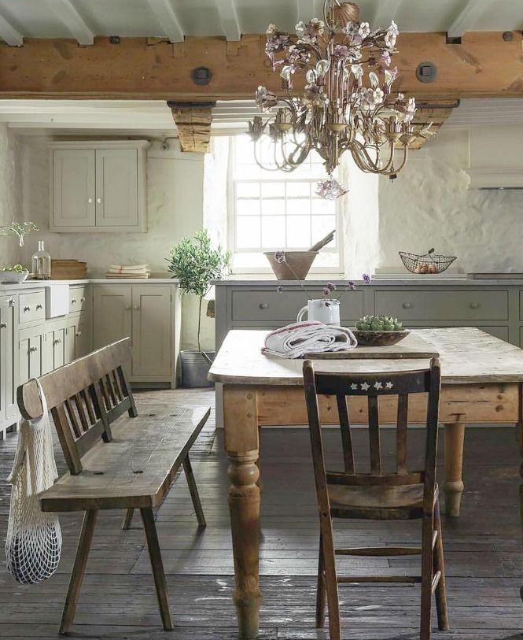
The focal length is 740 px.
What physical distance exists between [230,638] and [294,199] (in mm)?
6402

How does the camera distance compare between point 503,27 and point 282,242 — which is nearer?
point 503,27

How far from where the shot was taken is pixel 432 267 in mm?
6408

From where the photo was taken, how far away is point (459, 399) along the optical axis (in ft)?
8.23

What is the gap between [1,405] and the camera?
5.13 meters

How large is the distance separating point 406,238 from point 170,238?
2.64m

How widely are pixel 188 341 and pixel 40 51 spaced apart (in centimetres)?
371

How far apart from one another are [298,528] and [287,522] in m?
0.10

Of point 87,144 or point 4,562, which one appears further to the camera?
point 87,144

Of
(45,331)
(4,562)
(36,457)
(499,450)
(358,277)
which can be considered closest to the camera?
(36,457)

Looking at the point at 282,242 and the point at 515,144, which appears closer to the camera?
the point at 515,144

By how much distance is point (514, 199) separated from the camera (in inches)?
264

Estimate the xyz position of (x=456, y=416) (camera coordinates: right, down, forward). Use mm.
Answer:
(657, 323, 2518)

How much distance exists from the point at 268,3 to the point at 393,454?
9.57 feet

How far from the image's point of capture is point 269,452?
4948 millimetres

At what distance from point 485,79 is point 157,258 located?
13.4 feet

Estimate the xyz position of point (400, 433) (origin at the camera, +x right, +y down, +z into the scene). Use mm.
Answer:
(425, 346, 2280)

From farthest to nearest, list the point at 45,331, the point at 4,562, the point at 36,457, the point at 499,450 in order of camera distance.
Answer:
the point at 45,331
the point at 499,450
the point at 4,562
the point at 36,457

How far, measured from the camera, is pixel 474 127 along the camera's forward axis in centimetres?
652

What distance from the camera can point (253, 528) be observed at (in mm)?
2447

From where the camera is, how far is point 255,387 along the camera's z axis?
2.47 m

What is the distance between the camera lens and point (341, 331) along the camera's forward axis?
307cm

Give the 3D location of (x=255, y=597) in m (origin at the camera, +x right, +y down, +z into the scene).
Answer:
(-0.02, 0.90, 2.41)
